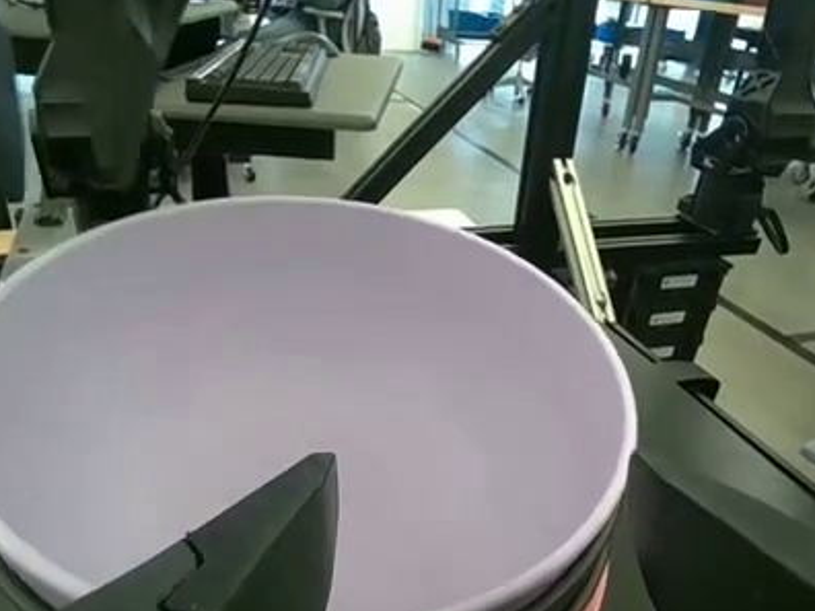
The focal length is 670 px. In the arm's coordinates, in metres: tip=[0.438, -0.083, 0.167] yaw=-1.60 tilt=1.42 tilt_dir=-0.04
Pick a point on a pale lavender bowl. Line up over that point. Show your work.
Pale lavender bowl: pixel (278, 385)
Spot straight below the gripper: below the image
Gap right in the image ~ -0.055 m
Gap up in the image ~ 0.097 m
Image right, in the arm's axes = (cos(yaw), sin(yaw)) = (cos(-1.60), sin(-1.60)) = (-0.029, -1.000)
Image up, in the arm's axes = (-sin(yaw), cos(yaw)) = (1.000, -0.029)
Move = gap right * image right + gap up * image up = -0.055 * (-0.029, -1.000) + 0.097 * (1.000, -0.029) = (0.099, 0.052) m
New position = tip + move = (0.438, -0.083) + (0.099, 0.052) = (0.537, -0.031) m
Distance to move = sqrt(0.099**2 + 0.052**2) = 0.112 m
Lined up before moving (within 0.02 m)? 0.112 >= 0.02, so no
